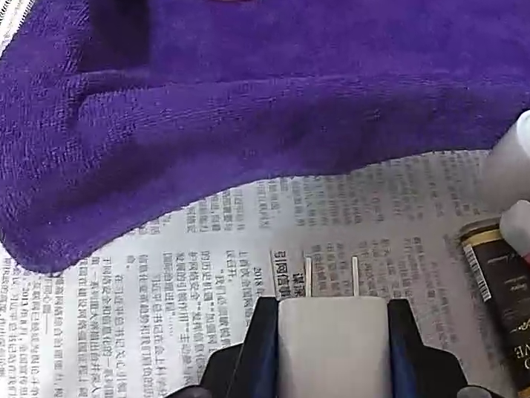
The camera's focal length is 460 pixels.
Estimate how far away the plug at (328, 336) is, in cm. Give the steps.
Physical size ≈ 2.5 cm
Edges: (278, 338), (387, 335)
Size in the image = √((387 - 278)² + (338 - 335)²) = 109 px
Depth = focal length · physical size / size in the image = 460 · 2.5 / 109 = 10.6 cm
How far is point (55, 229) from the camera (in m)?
0.117
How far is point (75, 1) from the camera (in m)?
0.132
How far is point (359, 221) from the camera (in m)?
0.155
